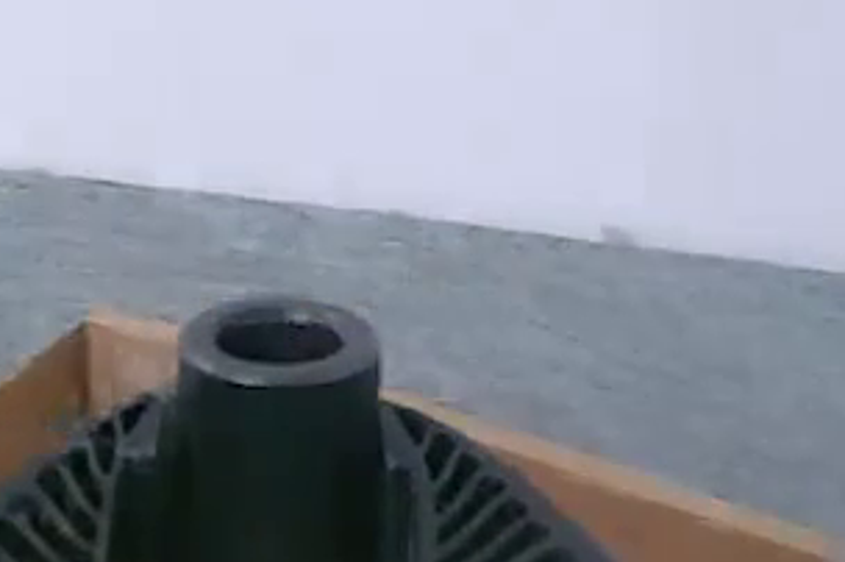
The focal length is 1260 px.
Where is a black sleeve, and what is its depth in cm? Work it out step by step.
Pixel: (273, 530)
Endpoints: (157, 510), (382, 510)
Span in pixels = 382 - 157 = 225 px
Actual span ~ 2.1 cm
Distance from the camera = focal length * actual span / span in pixels = 1260 * 2.1 / 225 = 11.8 cm
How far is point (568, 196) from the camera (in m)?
0.424
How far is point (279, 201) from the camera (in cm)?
44.9
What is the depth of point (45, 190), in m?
0.453
